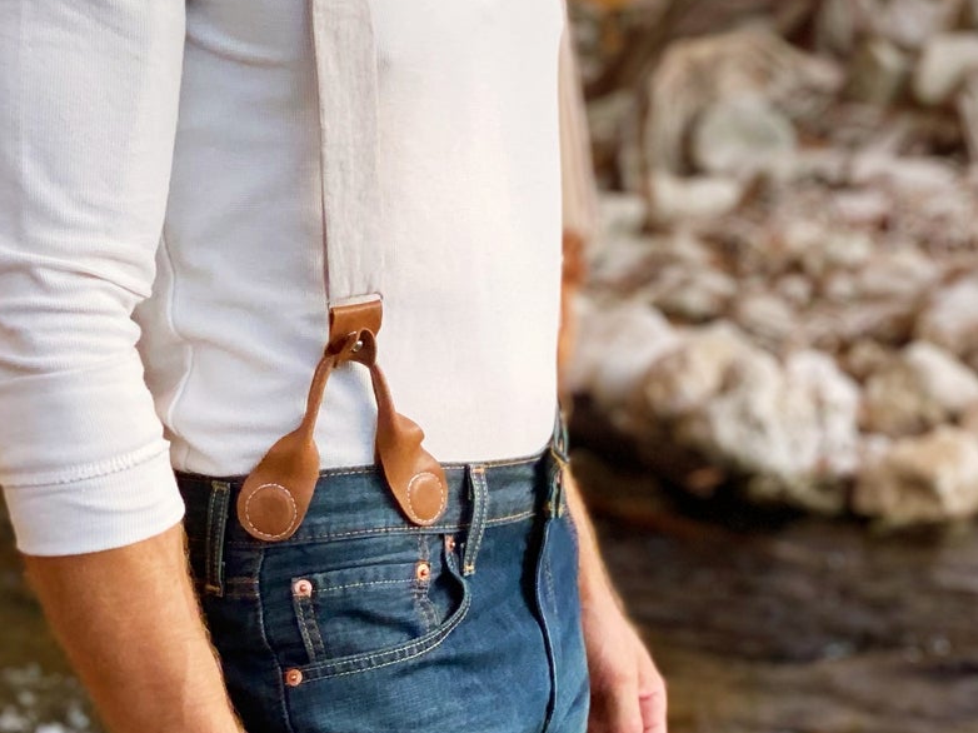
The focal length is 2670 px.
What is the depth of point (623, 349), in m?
6.008
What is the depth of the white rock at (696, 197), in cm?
738.7
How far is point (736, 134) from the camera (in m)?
7.781
